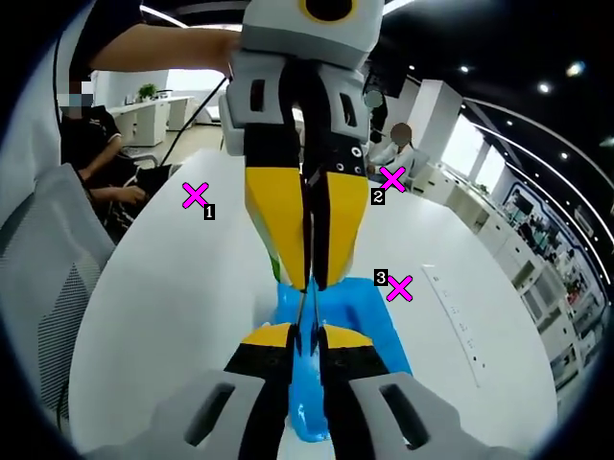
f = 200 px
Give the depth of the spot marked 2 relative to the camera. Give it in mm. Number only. 2077
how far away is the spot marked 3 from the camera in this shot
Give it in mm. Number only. 321
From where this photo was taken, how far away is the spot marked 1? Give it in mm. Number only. 366
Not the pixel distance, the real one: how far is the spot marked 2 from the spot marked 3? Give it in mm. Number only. 2052
